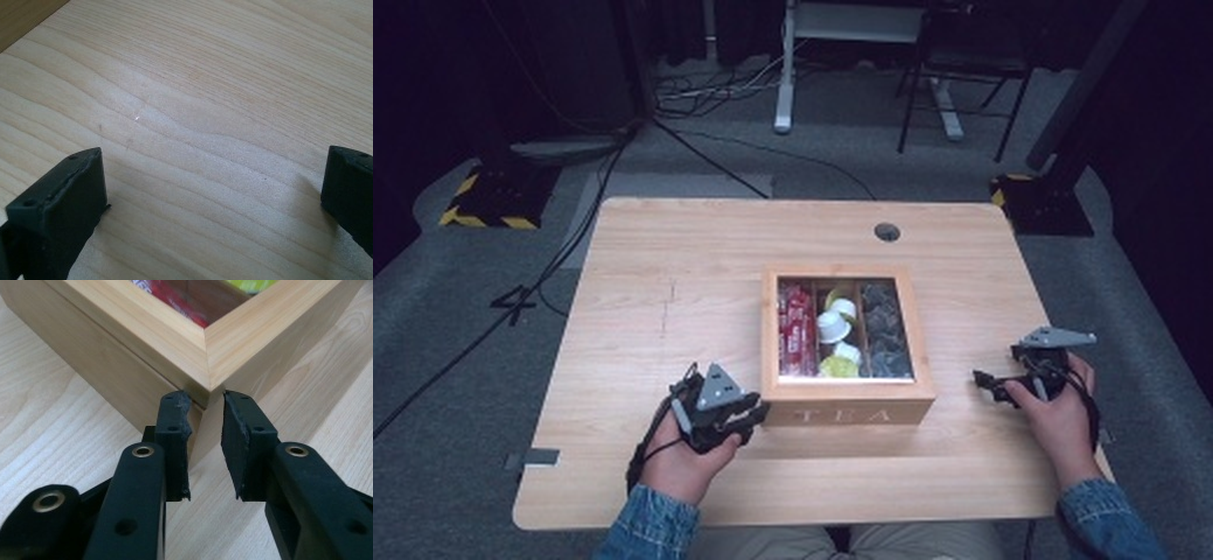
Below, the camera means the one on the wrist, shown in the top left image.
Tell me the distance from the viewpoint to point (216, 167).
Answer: 106 mm
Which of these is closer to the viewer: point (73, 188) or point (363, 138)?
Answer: Point (73, 188)
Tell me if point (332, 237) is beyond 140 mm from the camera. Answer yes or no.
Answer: No
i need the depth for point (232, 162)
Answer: 107 mm
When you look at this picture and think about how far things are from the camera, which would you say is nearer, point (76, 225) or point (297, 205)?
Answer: Point (76, 225)
